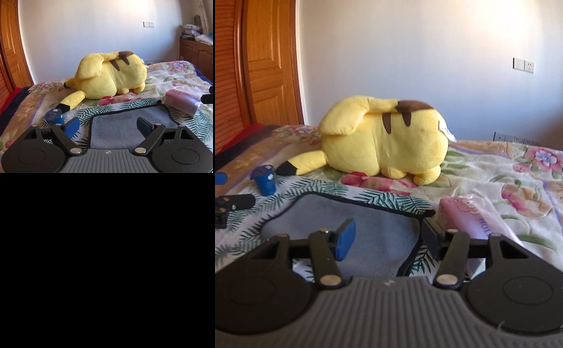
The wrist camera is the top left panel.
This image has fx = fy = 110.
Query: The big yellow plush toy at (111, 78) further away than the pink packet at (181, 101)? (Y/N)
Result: Y.
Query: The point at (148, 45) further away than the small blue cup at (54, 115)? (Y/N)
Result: Y.
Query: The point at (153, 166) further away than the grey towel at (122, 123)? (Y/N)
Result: N.
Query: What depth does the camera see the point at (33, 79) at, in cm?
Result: Approx. 152.0 cm.
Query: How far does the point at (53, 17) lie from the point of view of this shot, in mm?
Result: Approx. 1164 mm.
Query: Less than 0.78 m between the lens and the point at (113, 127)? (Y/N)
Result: Y.
